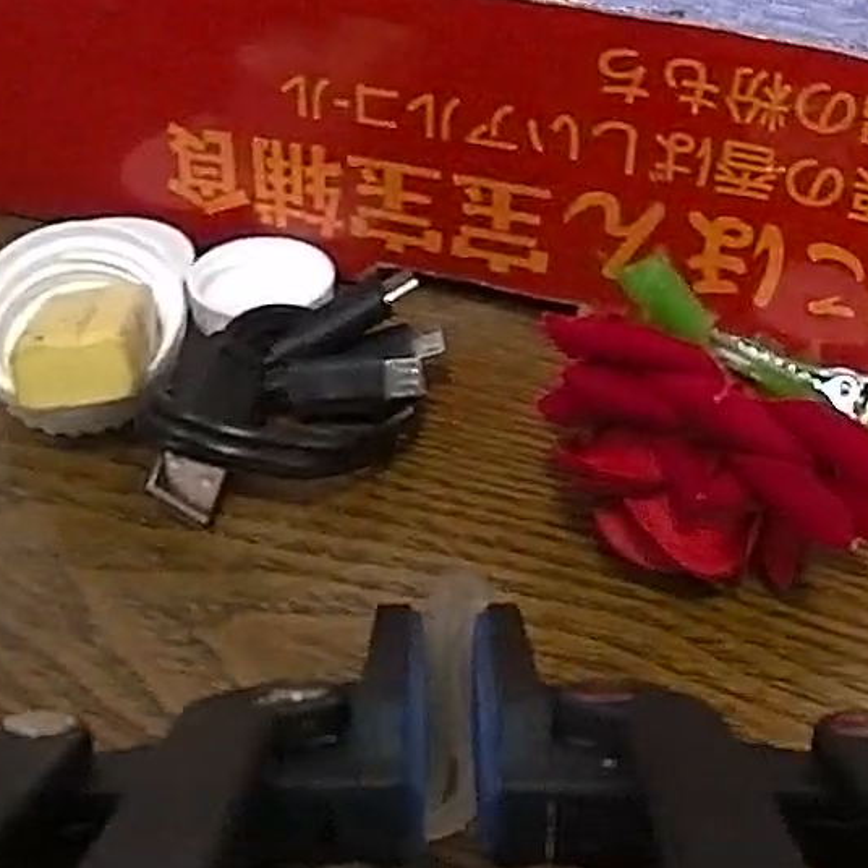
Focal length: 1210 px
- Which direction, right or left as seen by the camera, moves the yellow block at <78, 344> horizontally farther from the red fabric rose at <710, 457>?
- left
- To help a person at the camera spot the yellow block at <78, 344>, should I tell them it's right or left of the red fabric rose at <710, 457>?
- left
